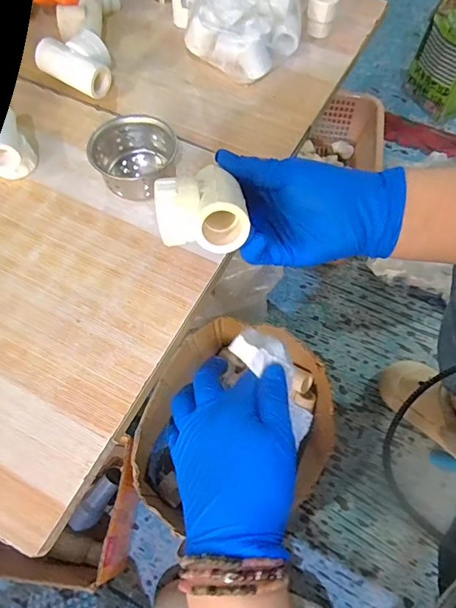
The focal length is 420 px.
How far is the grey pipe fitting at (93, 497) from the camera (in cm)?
64.2
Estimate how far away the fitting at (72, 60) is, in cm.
42.4
